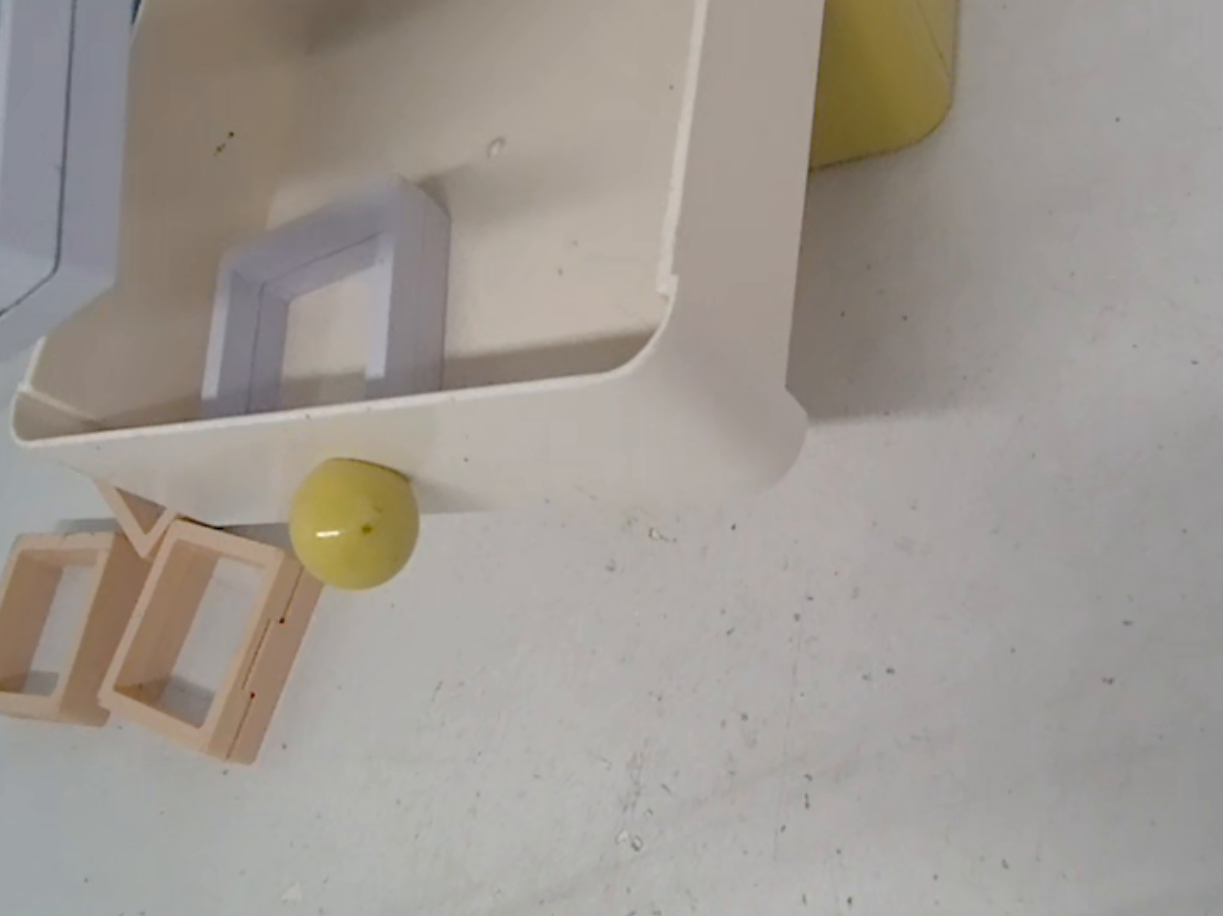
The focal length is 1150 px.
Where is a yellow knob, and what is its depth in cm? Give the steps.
Position in the image: (353, 509)
Endpoints: (290, 523), (418, 523)
Apparent size = 418 − 290 = 128 px
Physical size ≈ 2.8 cm
Depth = focal length × physical size ÷ apparent size = 1150 × 2.8 ÷ 128 = 25.2 cm
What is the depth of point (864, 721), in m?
0.297
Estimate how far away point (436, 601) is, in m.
0.381
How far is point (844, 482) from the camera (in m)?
0.323
